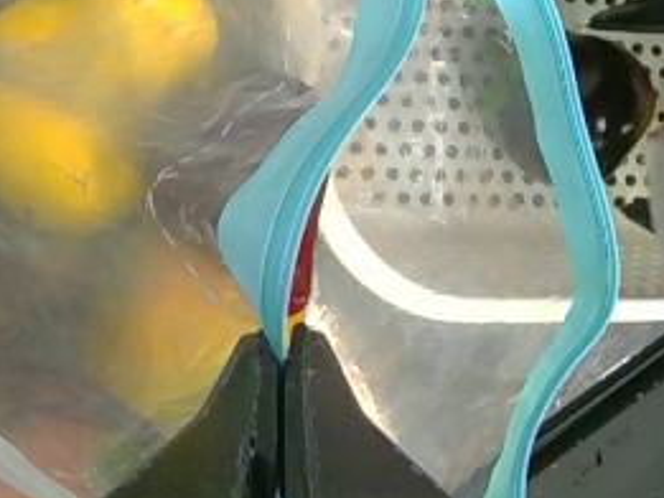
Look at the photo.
the spot at x=436, y=72 range from camera: 430 millimetres
deeper object, the spot at x=179, y=494 vs the spot at x=591, y=74: The spot at x=591, y=74
Distance (the spot at x=627, y=174, the spot at x=418, y=283): 148 millimetres
